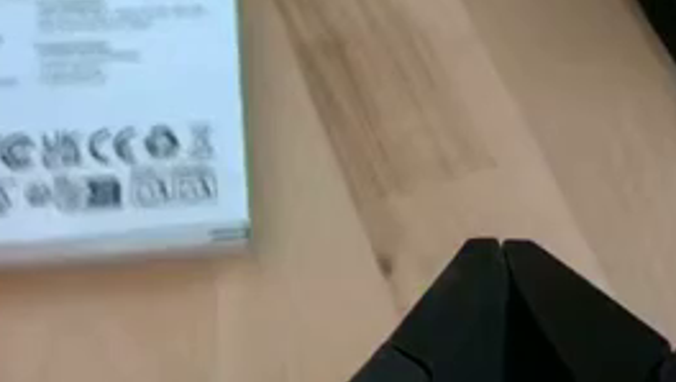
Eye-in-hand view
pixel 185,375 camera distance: 17.2 cm.
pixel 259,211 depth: 18.8 cm.
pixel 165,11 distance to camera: 18.8 cm.
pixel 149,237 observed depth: 17.1 cm.
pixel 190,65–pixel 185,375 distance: 6.5 cm.
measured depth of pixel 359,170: 19.4 cm.
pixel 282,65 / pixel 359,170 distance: 3.4 cm.
